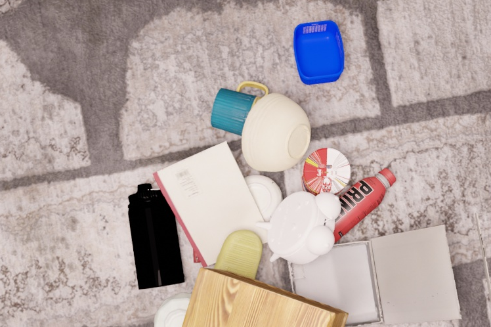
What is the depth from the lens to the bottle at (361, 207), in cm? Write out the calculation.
Opposite edges: (333, 231), (395, 176)
Physical span across the line of sight ≈ 16.0 cm
Apparent span = √((395 − 333)² + (231 − 176)²) = 83 px
Focal length ≈ 600 px
Depth = focal length × physical span / apparent span = 600 × 16.0 / 83 = 115.7 cm
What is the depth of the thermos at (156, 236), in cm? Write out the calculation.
Opposite edges: (148, 183), (162, 286)
Physical span across the line of sight ≈ 19.7 cm
Apparent span = √((162 − 148)² + (286 − 183)²) = 104 px
Depth = focal length × physical span / apparent span = 600 × 19.7 / 104 = 113.7 cm
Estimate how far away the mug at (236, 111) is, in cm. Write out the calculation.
Opposite edges: (251, 81), (219, 129)
Physical span across the line of sight ≈ 11.3 cm
Apparent span = √((251 − 219)² + (129 − 81)²) = 58 px
Depth = focal length × physical span / apparent span = 600 × 11.3 / 58 = 116.9 cm
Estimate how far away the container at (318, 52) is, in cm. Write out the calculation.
Opposite edges: (318, 21), (318, 84)
Physical span across the line of sight ≈ 12.4 cm
Apparent span = 84 − 21 = 63 px
Depth = focal length × physical span / apparent span = 600 × 12.4 / 63 = 118.1 cm
